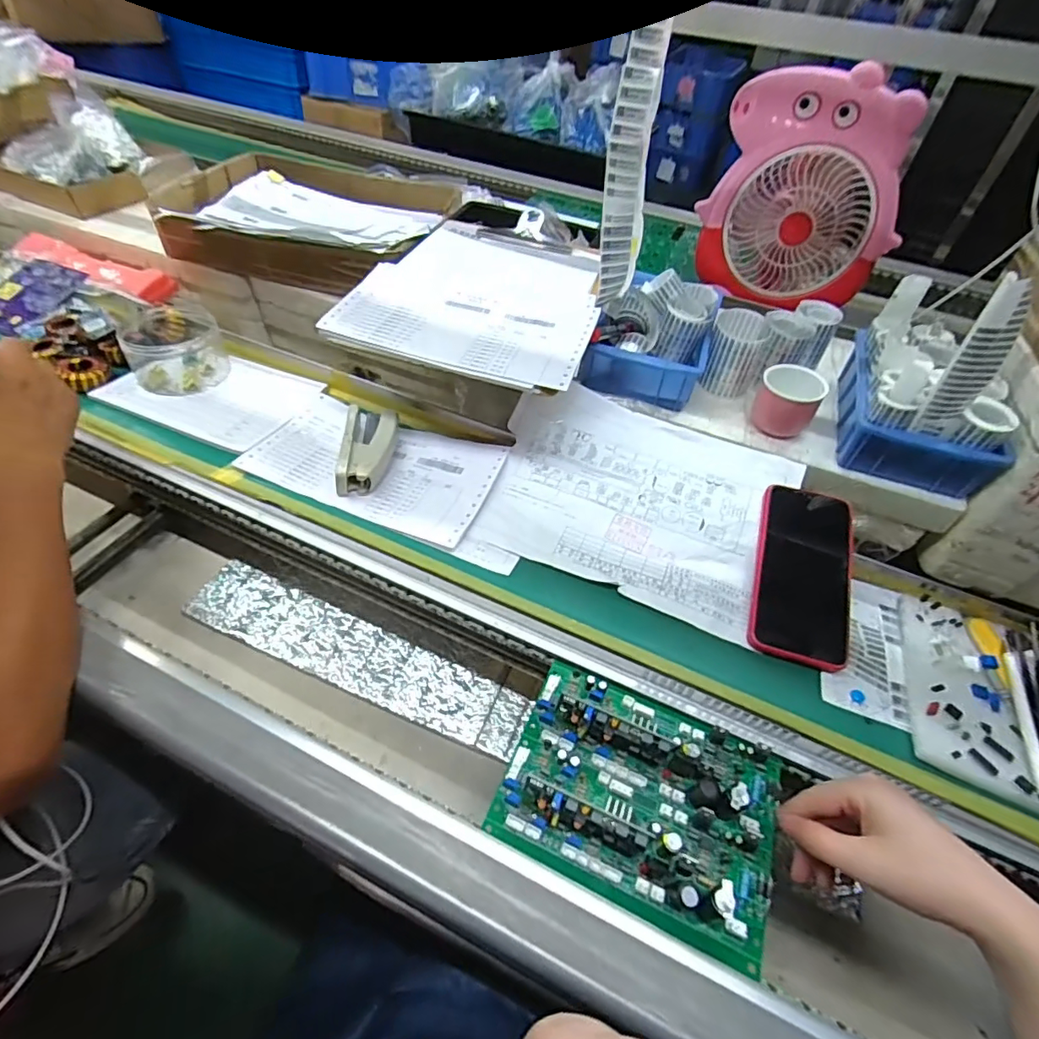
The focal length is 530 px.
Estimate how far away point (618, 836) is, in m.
0.338
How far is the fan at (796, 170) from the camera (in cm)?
71.8
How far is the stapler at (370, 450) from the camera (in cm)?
54.1
